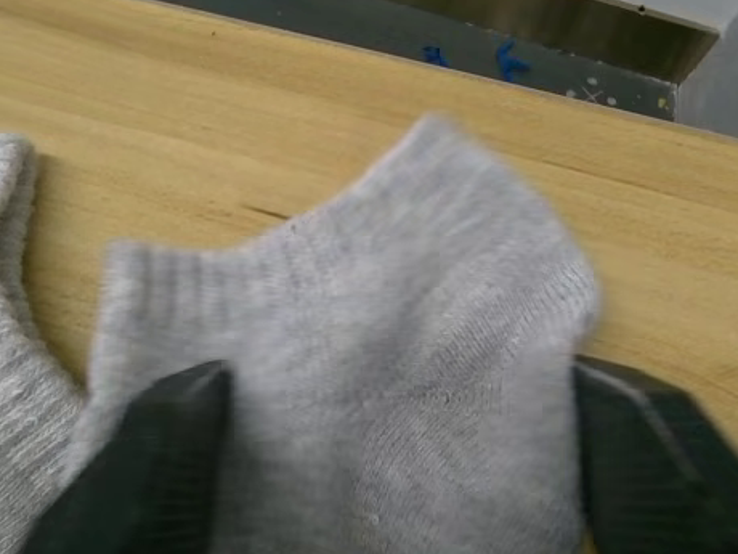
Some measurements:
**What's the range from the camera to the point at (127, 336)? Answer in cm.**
9.9 cm

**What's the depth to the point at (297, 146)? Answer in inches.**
5.1 in

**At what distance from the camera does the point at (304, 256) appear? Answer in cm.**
11.3 cm

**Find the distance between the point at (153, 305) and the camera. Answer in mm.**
104 mm

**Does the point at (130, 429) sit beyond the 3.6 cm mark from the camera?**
Yes

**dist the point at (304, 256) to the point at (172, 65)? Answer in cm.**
6.0 cm

